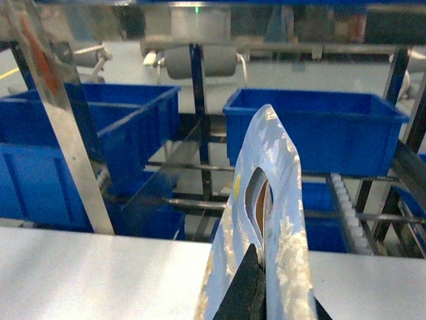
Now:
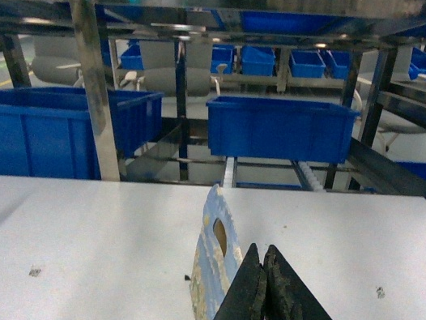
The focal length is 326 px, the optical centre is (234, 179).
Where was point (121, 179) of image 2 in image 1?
[114, 231]
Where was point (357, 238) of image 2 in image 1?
out of view
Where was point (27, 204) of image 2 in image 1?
[7, 269]
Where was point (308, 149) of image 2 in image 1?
[344, 160]
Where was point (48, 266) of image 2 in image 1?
out of view
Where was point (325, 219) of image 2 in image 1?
[359, 301]
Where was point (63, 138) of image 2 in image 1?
[51, 178]
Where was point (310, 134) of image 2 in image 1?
[346, 144]
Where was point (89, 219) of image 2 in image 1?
[72, 296]
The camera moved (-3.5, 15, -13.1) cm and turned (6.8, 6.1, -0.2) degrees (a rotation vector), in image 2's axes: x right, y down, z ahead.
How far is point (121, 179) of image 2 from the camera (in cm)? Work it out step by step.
Match in image 1: (114, 231)
Lens distortion: small
Corrected for the turn = (114, 231) rotated by (-6.8, -6.1, 0.2) degrees = (69, 275)
Parallax in y = 275 − 179 = 96 px
Pixels from centre = 275 − 179 = 96 px
Depth = (focal length × move down − pixels from centre × move ahead) ÷ parallax = (326 × 15 − 96 × (-13.1)) ÷ 96 = (4890 − (-1257.6)) ÷ 96 = 6147.6 ÷ 96 = 64.0 cm
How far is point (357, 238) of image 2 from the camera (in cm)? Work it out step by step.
Match in image 1: out of view, so can't triangulate
Depth ≈ 53.2 cm
